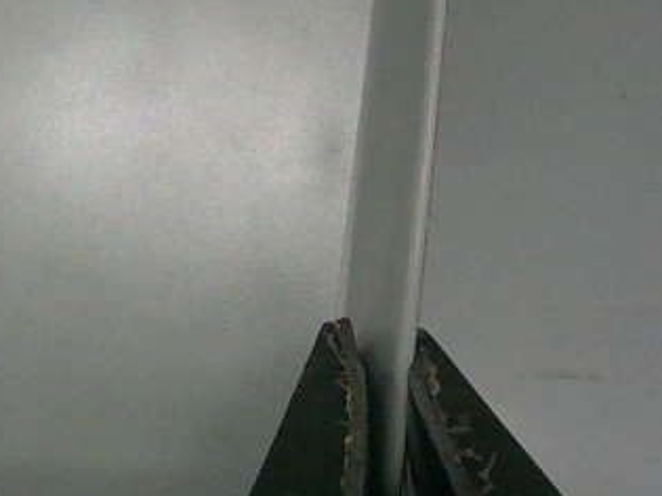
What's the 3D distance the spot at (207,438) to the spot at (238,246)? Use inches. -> Somewhere around 1.0 in.
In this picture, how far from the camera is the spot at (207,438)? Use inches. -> Maybe 4.3 in.
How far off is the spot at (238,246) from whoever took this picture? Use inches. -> Approximately 4.3 in.
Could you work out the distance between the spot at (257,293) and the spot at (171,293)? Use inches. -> I'd say 0.4 in.
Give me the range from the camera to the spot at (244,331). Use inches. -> 4.3 in.
